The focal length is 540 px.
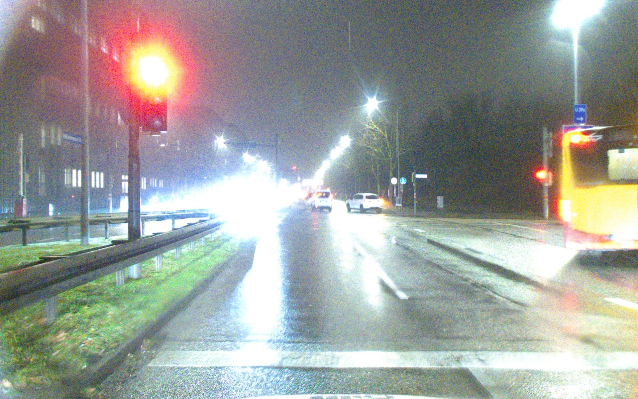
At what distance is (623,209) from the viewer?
11800mm

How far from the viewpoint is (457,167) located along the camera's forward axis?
71994mm

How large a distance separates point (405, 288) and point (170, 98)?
4.90m

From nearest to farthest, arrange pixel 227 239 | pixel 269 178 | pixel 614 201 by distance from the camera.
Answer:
pixel 614 201, pixel 227 239, pixel 269 178

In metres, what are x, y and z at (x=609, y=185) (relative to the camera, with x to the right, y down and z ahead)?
(6.39, -0.23, 12.00)

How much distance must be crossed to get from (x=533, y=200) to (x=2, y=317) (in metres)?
50.1

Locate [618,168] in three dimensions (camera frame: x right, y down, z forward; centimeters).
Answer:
(650, -58, 1183)

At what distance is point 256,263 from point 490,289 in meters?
5.18

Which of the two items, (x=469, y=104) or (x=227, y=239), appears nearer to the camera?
(x=227, y=239)

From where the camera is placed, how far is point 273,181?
42.1 meters

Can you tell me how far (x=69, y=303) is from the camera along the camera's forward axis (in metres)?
6.36

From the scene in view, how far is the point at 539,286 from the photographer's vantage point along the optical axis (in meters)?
9.45

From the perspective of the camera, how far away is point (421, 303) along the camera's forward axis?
7843mm

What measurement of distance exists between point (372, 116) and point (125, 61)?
51.5m

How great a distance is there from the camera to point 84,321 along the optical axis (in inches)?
216

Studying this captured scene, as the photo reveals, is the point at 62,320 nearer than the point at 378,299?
Yes

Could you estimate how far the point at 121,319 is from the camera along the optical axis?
5748 mm

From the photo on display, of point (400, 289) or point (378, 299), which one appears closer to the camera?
point (378, 299)

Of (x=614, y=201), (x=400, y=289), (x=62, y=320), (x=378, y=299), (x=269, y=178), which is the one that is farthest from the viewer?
(x=269, y=178)

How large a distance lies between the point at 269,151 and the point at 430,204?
85.7 feet

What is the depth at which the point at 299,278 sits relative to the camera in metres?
10.2

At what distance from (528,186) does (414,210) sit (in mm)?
13829

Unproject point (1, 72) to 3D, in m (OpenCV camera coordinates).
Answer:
(-25.08, -9.17, 41.70)
